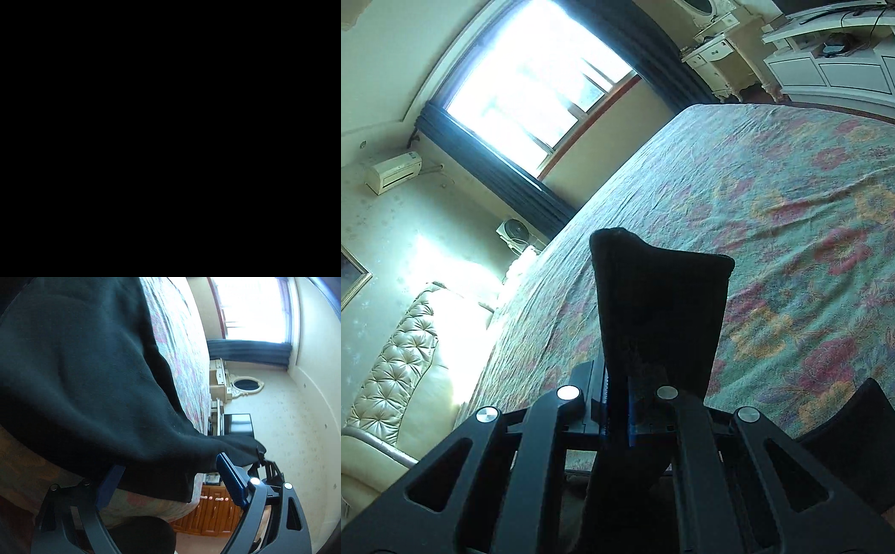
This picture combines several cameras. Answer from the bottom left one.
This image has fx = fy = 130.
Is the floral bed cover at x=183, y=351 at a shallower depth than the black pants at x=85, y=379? No
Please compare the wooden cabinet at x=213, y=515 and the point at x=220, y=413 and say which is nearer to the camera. The wooden cabinet at x=213, y=515
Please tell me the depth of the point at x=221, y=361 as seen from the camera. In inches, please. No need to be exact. 112 in
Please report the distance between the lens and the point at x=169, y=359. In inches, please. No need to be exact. 10 in
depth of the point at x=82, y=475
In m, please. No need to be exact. 0.08 m
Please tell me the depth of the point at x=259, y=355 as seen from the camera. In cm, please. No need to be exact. 253 cm
